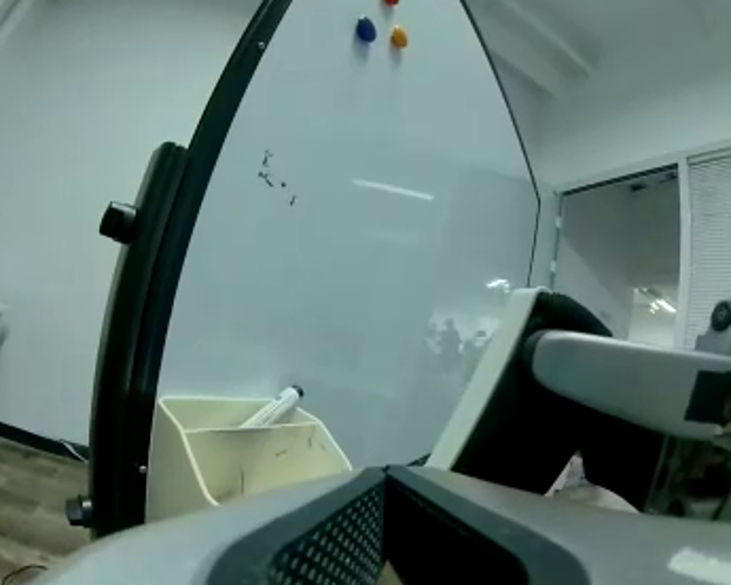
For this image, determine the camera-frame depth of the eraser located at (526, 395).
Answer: Approximately 113 mm
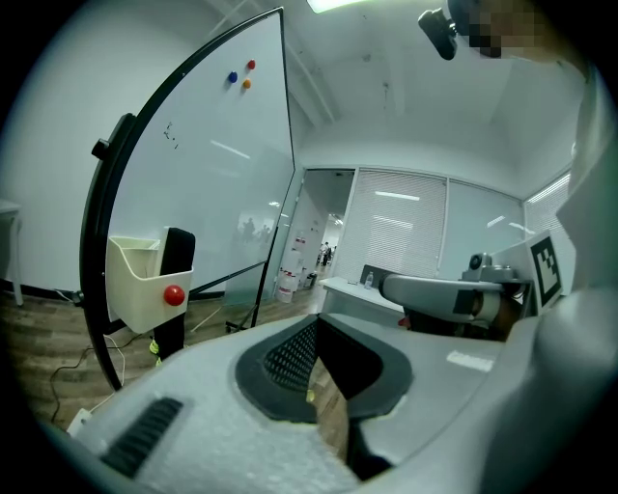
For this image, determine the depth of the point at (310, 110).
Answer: Approximately 2227 mm
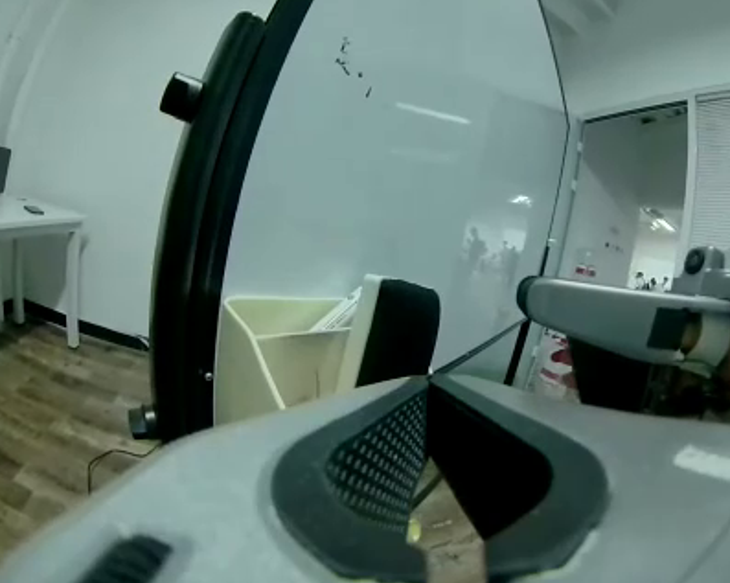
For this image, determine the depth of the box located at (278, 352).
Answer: Approximately 157 mm
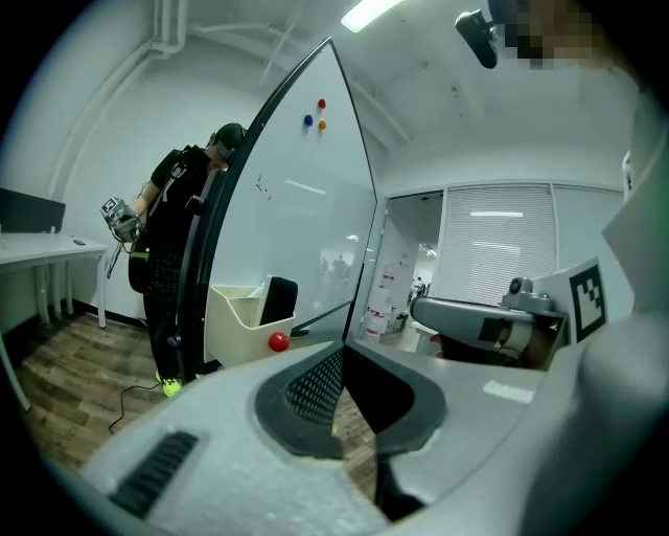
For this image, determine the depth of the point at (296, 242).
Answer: Approximately 399 mm
